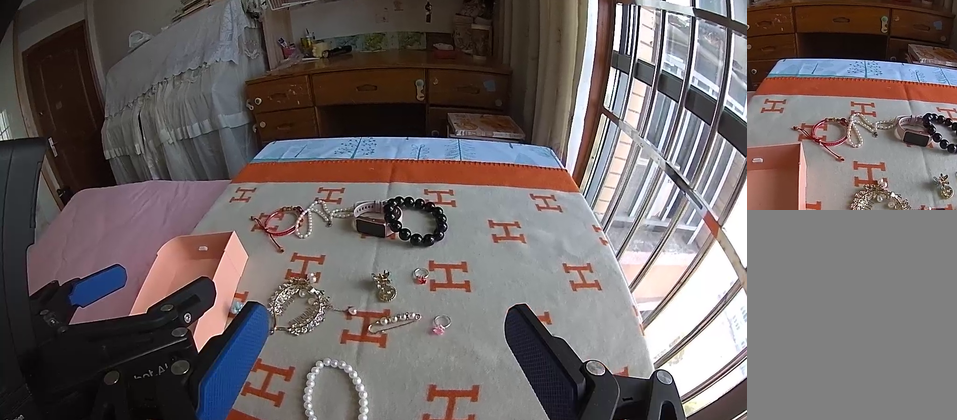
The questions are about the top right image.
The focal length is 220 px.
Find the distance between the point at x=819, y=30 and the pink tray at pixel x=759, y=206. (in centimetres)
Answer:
About 105.4 cm apart.
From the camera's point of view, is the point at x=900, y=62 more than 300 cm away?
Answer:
no
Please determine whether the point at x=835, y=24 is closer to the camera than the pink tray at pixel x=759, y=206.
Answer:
no
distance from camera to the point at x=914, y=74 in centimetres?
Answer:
Looks like 54.9 cm.
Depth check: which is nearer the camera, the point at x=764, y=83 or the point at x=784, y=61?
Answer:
It looks like the point at x=764, y=83 is nearer.
